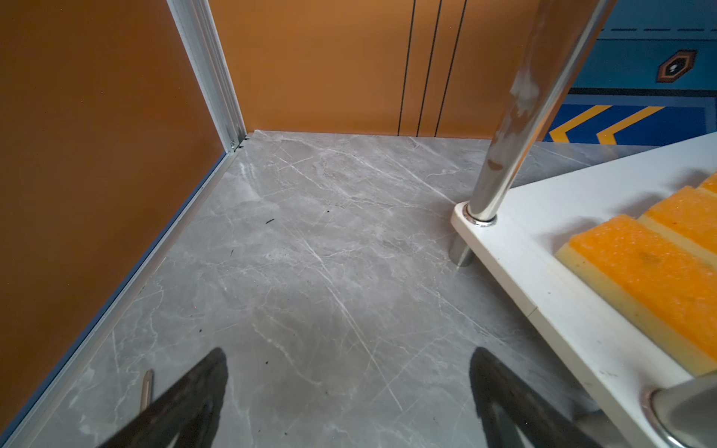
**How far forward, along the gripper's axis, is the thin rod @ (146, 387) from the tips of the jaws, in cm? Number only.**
6.3

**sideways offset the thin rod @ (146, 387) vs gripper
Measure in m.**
0.166 to the left

